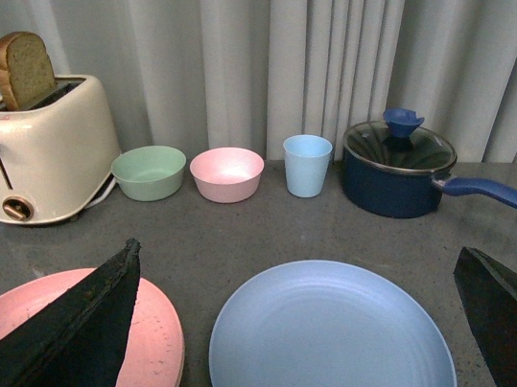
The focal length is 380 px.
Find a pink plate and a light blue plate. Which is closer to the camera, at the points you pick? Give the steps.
Pink plate: at (151, 373), depth ≈ 34.7 cm
Light blue plate: at (313, 328), depth ≈ 39.9 cm
Depths: 34.7 < 39.9
Answer: pink plate
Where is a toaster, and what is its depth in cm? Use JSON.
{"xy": [42, 158], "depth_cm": 48.3}
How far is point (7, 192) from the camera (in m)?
0.494
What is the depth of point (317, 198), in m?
0.613
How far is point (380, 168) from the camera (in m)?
0.533
